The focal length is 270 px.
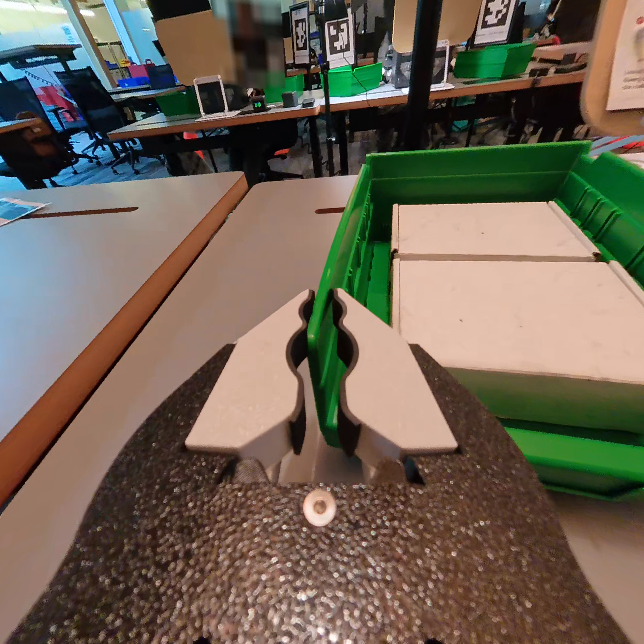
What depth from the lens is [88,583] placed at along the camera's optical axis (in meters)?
0.044

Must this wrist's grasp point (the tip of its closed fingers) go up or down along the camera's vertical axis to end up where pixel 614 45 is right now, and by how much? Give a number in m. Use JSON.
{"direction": "up", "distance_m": 0.281}

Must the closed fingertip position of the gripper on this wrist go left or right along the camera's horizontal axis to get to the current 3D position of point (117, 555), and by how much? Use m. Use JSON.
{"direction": "left", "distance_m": 0.035}

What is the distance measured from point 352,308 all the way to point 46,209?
729 millimetres

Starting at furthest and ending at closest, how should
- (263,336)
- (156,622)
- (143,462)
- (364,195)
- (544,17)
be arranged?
(544,17) > (364,195) > (263,336) > (143,462) > (156,622)

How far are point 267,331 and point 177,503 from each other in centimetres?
5.9

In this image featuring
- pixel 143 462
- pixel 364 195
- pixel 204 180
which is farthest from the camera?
pixel 204 180

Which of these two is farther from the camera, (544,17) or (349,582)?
(544,17)

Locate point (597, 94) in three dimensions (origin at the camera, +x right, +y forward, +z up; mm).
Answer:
(308, 302, 254)

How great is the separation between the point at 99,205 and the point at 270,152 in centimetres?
190.9

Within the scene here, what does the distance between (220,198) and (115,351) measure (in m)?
0.320

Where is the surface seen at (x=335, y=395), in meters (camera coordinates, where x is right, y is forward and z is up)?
(0.008, 0.159, -0.043)

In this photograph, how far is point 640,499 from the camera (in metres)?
0.147

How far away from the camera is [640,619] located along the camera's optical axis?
0.118 metres

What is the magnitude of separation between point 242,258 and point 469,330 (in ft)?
0.982

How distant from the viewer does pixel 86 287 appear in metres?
0.315

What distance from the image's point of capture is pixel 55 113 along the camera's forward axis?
11.596ft

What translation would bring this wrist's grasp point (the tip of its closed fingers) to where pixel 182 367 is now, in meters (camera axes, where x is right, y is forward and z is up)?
(-0.127, 0.093, -0.056)

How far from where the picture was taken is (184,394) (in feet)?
0.253

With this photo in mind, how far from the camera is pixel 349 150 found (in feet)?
10.174

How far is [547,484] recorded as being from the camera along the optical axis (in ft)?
0.447

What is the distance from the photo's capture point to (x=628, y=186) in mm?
215

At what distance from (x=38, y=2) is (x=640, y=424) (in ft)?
27.724

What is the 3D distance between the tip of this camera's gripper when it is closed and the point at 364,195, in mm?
170

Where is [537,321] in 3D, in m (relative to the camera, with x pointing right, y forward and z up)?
(0.134, 0.168, 0.000)

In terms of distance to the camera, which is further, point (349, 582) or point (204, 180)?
point (204, 180)

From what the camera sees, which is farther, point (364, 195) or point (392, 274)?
point (364, 195)
